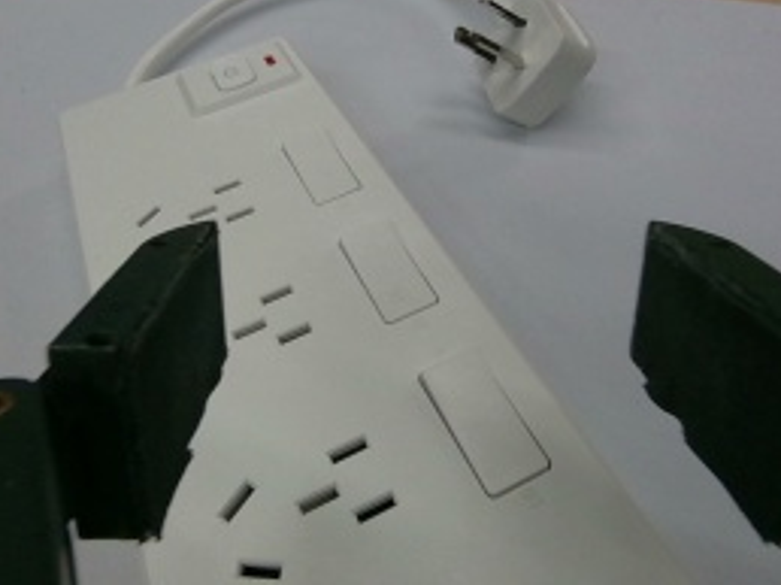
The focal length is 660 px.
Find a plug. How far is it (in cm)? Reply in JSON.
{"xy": [540, 59], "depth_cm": 20.7}
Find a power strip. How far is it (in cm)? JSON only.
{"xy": [398, 465], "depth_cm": 12.6}
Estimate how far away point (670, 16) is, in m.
0.261
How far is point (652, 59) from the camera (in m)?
0.244
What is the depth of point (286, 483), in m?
0.126
